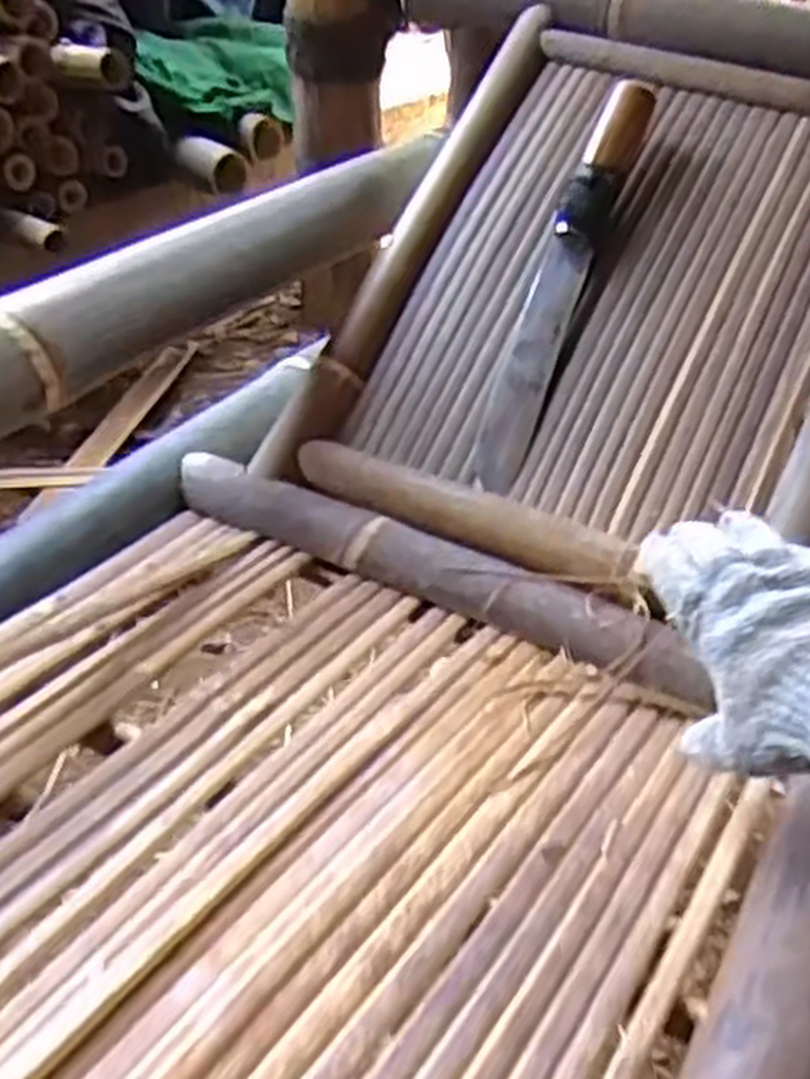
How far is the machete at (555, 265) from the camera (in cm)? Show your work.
Endpoints: (634, 79), (482, 489)
Physical size ≈ 32.3 cm
Size in pixels = √((634 − 482)² + (489 − 79)²) = 437 px
Focal length ≈ 1060 px
Distance from the camera = focal length × physical size / size in pixels = 1060 × 32.3 / 437 = 78.3 cm
